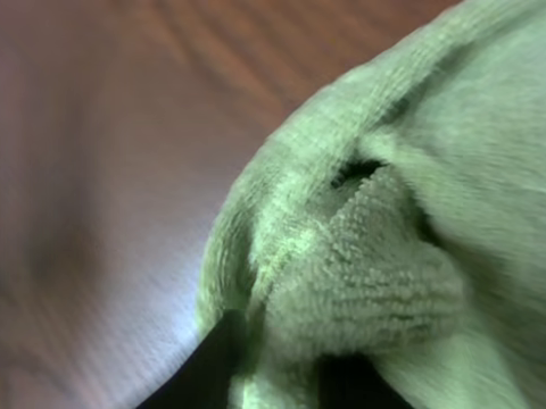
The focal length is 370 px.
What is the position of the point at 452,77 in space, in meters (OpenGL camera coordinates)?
(0.065, 0.046, -0.132)

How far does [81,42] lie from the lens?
8.49 inches

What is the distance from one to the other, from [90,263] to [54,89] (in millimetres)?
108

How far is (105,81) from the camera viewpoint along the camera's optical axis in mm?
208

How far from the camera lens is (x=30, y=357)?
22.4 cm

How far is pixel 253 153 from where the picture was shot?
0.566 feet

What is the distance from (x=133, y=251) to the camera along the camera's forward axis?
19.7cm

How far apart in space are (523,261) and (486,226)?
0.02 meters

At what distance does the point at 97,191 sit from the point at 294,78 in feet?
0.41

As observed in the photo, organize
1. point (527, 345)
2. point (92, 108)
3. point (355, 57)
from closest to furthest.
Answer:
point (527, 345)
point (355, 57)
point (92, 108)

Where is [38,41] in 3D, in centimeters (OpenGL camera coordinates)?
(-14.7, 10.2, -23.0)

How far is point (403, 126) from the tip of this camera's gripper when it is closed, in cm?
8.9

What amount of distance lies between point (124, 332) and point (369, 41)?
0.19 metres

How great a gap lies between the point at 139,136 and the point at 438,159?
0.15 m

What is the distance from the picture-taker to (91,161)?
0.688ft

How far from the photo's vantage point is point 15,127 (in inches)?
9.24

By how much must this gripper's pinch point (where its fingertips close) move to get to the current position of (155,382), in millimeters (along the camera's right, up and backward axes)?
(-61, -57, -95)

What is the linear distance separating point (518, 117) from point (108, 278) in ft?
0.67

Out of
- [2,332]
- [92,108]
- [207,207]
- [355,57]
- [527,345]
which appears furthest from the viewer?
[2,332]

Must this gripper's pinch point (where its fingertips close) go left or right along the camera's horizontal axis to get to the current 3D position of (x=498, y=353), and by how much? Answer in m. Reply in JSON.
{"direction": "right", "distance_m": 0.077}

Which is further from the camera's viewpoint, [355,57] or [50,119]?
[50,119]

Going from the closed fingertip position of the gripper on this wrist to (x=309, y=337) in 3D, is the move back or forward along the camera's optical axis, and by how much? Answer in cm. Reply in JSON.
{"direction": "back", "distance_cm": 1.9}

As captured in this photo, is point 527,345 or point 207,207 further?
point 207,207

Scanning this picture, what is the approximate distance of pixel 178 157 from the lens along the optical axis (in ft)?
0.62

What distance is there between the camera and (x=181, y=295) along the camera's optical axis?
0.18m

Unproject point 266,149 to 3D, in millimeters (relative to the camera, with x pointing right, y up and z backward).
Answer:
(-3, 24, -160)

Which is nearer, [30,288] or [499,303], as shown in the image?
[499,303]
